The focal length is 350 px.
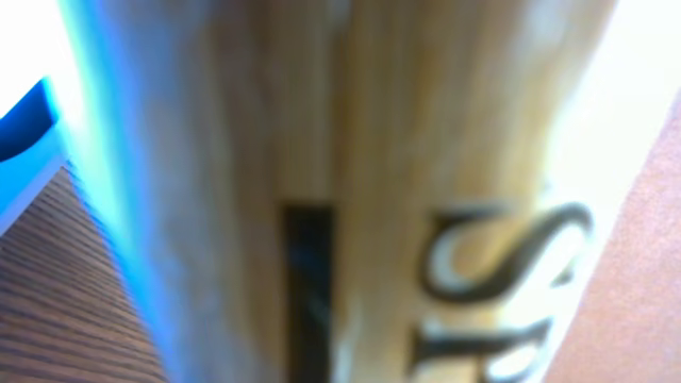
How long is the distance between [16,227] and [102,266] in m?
0.035

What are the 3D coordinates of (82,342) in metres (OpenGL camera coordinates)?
(-0.101, -0.060, -0.135)

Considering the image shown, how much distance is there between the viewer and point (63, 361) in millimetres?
129

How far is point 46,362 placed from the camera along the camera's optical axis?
0.408 ft

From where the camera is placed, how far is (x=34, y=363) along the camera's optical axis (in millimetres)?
121

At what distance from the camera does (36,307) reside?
123mm

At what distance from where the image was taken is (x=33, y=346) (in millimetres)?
121

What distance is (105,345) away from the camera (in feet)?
0.471

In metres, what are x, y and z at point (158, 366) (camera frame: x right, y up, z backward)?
(-0.087, -0.085, -0.166)

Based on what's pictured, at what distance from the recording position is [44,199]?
12.7cm

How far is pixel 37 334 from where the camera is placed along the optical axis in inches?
4.82

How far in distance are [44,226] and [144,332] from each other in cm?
6.6

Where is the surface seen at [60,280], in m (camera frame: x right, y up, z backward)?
(-0.105, -0.034, -0.130)

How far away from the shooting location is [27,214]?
0.121 m
